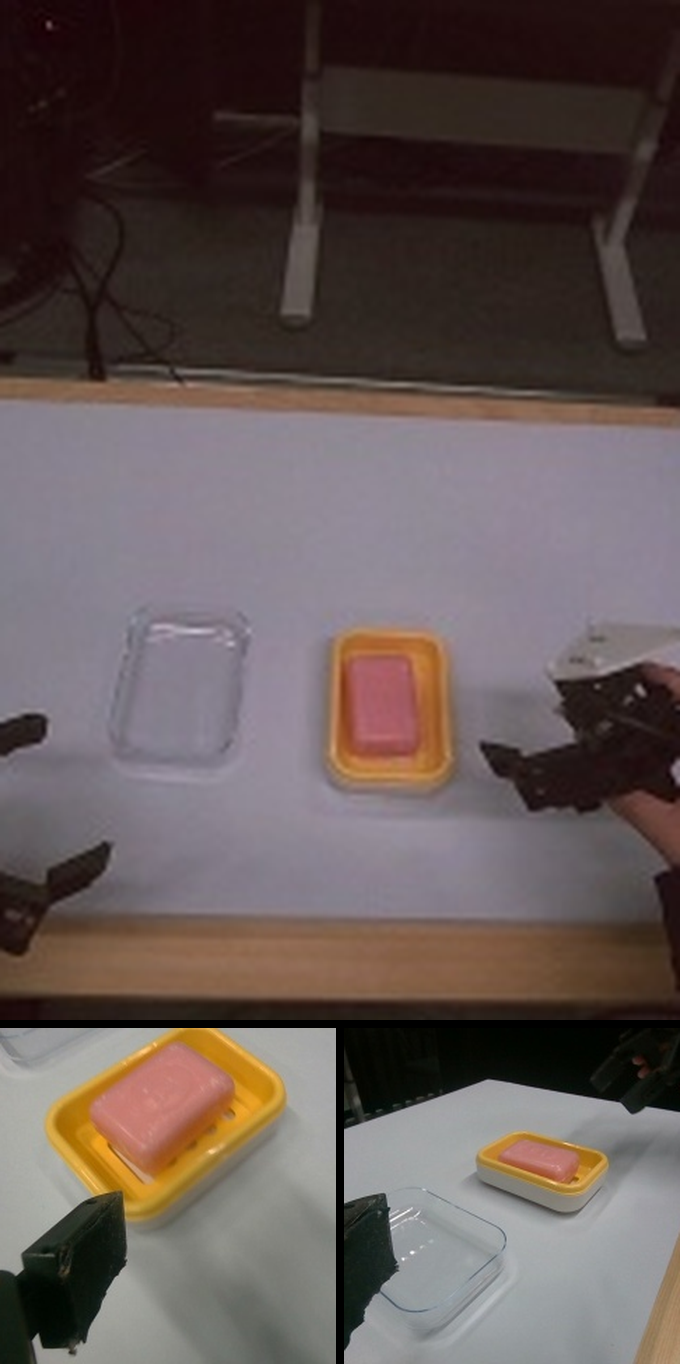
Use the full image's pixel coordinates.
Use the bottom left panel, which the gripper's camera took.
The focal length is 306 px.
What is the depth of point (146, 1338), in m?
0.162
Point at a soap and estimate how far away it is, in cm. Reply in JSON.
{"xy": [161, 1101], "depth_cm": 17.1}
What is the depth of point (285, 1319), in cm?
16.7
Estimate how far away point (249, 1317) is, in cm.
16.7
